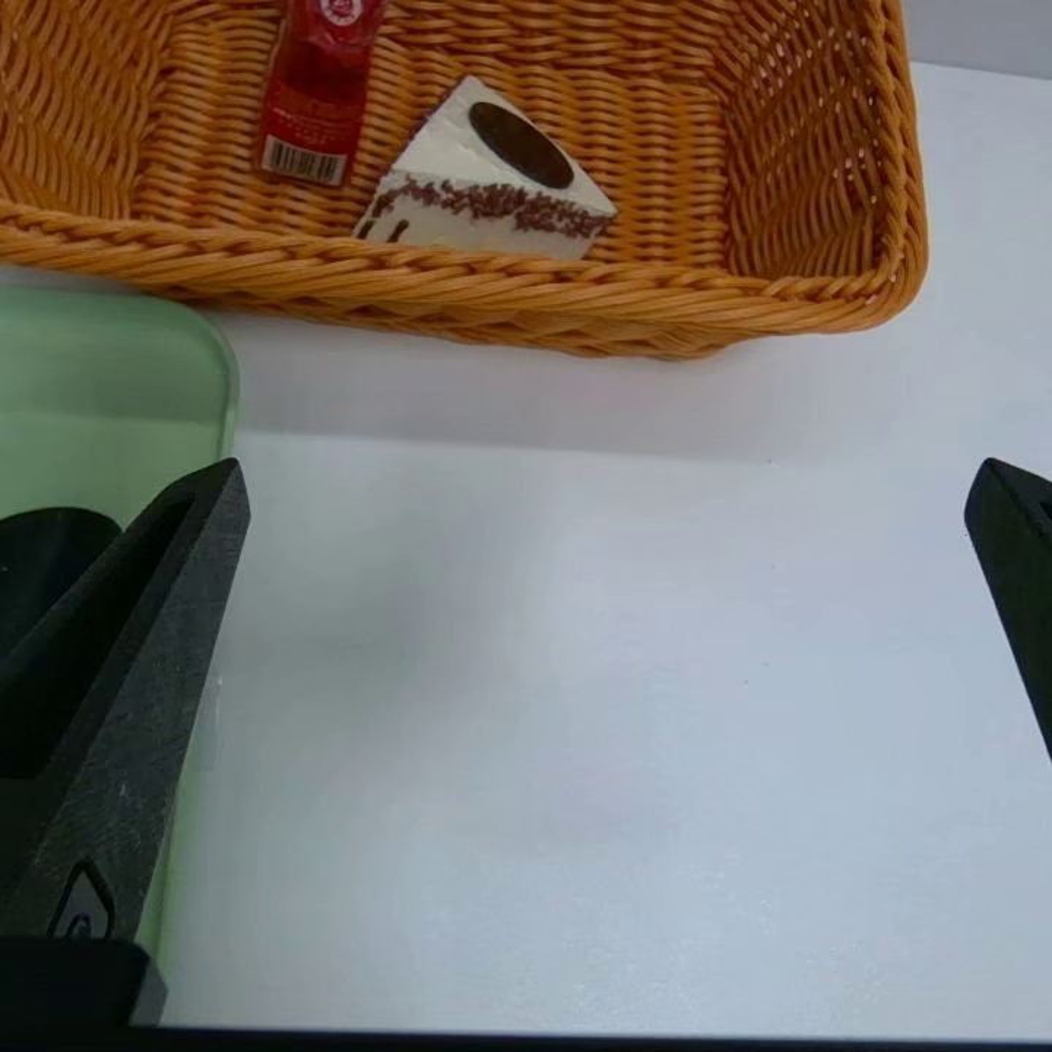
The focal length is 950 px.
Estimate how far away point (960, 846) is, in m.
0.318
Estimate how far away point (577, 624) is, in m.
0.326
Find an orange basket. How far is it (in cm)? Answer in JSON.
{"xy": [725, 104], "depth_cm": 38.6}
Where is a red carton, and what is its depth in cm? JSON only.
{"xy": [316, 75], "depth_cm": 29.5}
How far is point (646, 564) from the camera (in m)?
0.337
